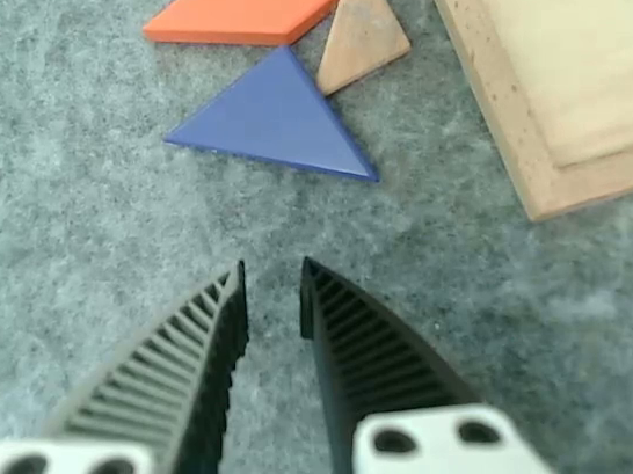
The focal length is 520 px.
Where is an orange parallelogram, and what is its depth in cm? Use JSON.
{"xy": [248, 2], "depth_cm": 16.9}
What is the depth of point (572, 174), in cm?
14.0
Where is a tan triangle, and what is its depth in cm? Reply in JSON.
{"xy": [361, 28], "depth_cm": 15.8}
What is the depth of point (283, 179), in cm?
16.1
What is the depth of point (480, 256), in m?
0.147
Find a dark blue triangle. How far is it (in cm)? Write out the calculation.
Location: (275, 121)
Edges: (271, 162), (292, 52)
Span in pixels = sqrt((292 - 271)**2 + (162 - 52)**2) = 112 px
True span ~ 3.3 cm
Depth = focal length * true span / span in pixels = 520 * 3.3 / 112 = 15.3 cm
